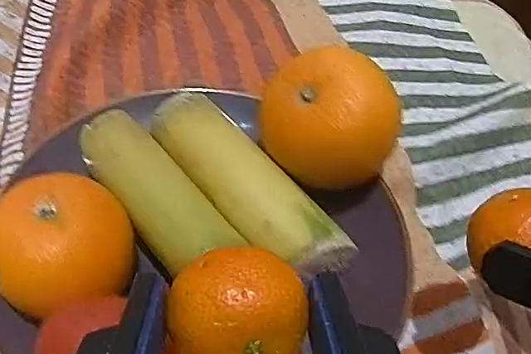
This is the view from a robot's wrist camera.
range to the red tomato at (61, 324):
154 millimetres.
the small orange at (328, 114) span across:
64 millimetres.
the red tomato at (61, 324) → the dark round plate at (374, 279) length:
134 millimetres.
